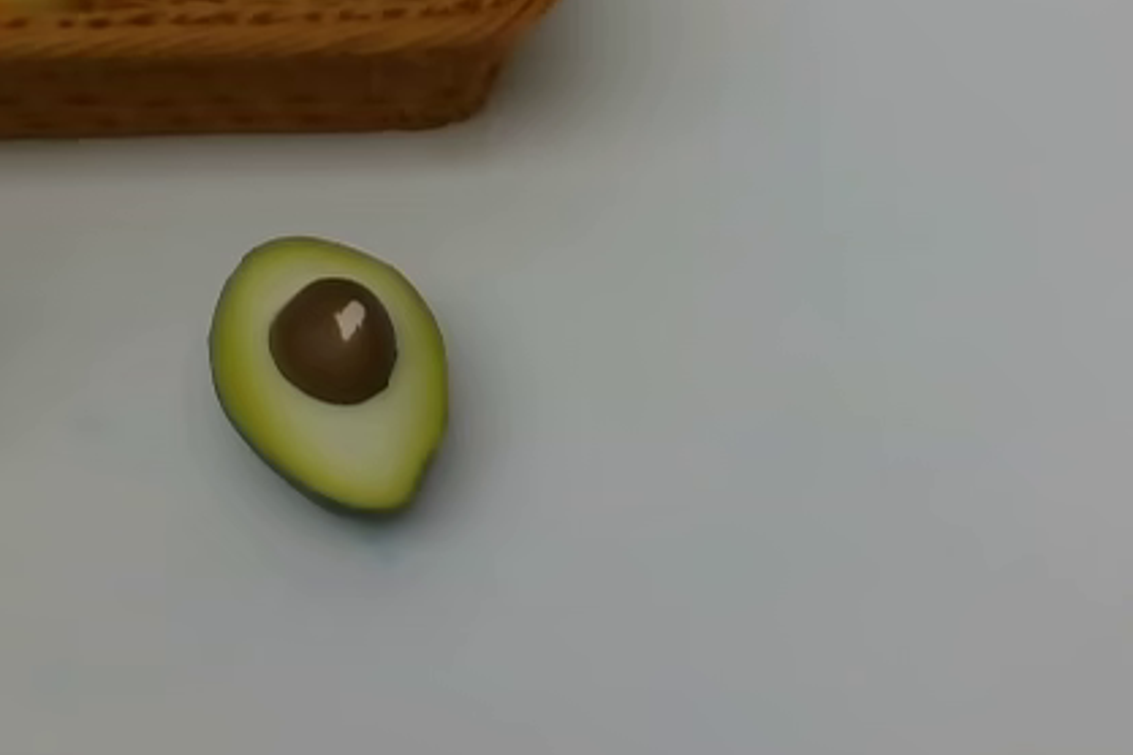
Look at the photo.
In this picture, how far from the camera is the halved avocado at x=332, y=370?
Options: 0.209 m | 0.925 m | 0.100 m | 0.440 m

0.440 m

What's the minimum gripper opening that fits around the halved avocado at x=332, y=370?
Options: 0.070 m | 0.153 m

0.070 m

